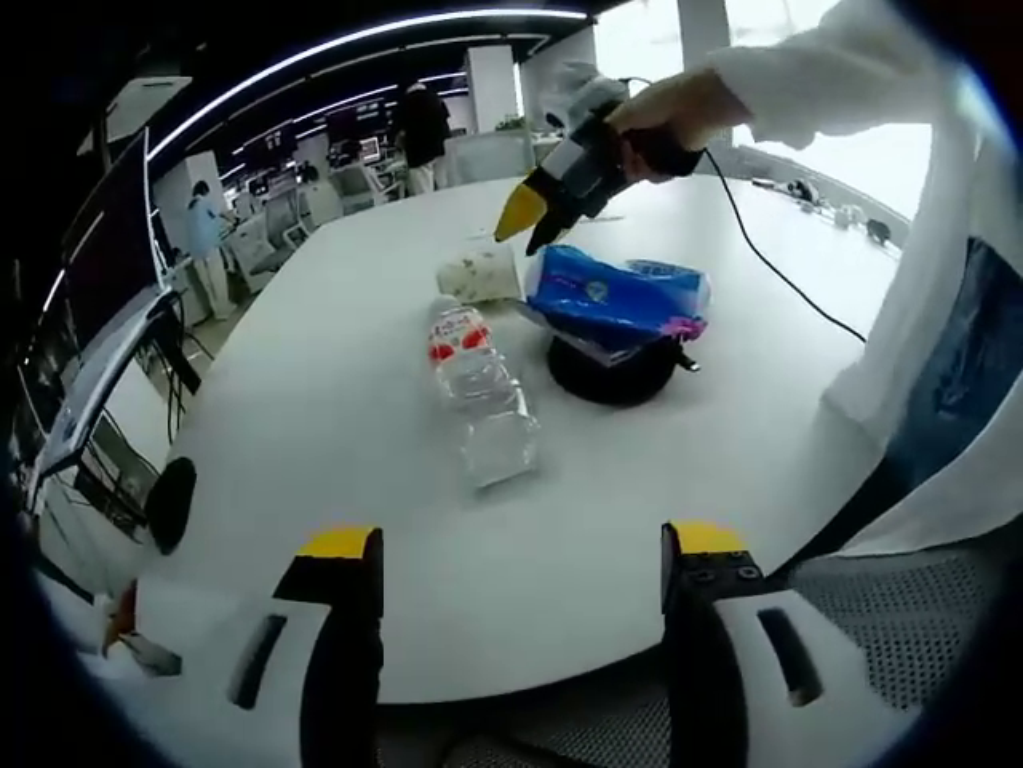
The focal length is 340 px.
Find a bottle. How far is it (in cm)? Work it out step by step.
Position in the image: (477, 388)
Endpoints: (442, 399), (510, 375)
Apparent span = √((510 − 442)² + (399 − 375)²) = 72 px
Real span ≈ 4.5 cm
Distance = focal length × real span ÷ apparent span = 340 × 4.5 ÷ 72 = 21.2 cm
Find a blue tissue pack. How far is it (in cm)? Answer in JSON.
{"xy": [641, 303], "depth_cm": 24.3}
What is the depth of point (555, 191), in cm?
23.2
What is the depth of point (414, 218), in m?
0.701
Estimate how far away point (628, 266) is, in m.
0.372
